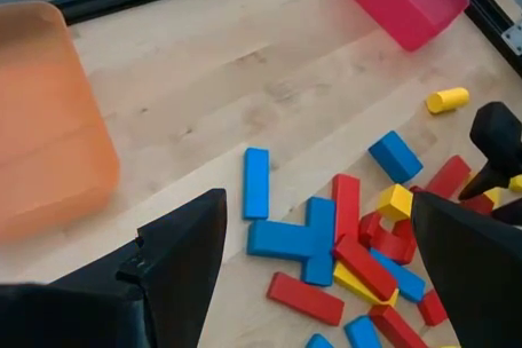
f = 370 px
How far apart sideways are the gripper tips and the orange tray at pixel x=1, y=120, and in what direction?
left by 0.270 m
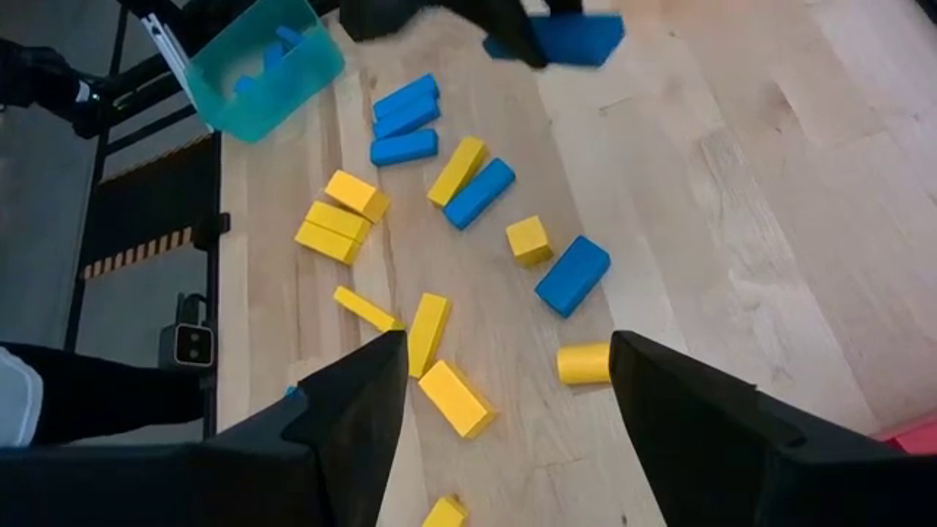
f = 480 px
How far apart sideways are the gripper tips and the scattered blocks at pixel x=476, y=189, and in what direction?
left by 0.005 m
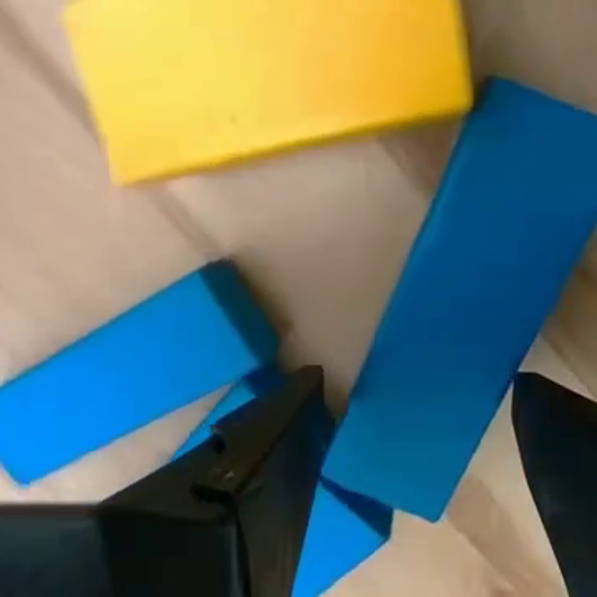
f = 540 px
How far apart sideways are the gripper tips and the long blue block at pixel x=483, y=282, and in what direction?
right by 0.009 m
